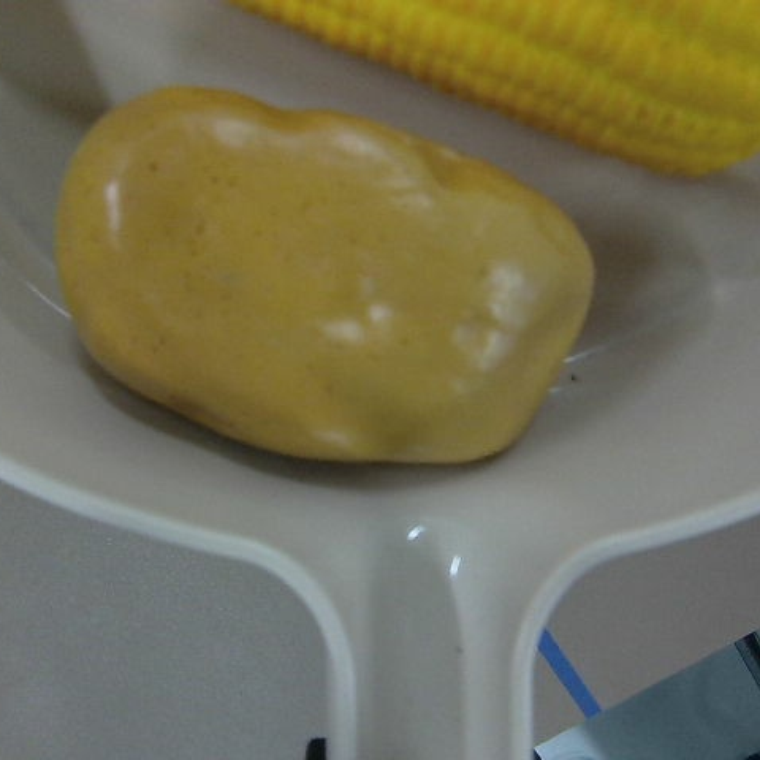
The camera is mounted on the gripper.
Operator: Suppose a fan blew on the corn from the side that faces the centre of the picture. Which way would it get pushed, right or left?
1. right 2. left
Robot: 1
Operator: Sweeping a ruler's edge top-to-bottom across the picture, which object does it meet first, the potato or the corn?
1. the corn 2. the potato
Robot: 1
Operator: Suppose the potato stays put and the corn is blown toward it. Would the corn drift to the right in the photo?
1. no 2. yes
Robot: 1
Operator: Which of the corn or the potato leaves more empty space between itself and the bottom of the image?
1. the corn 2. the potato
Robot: 1
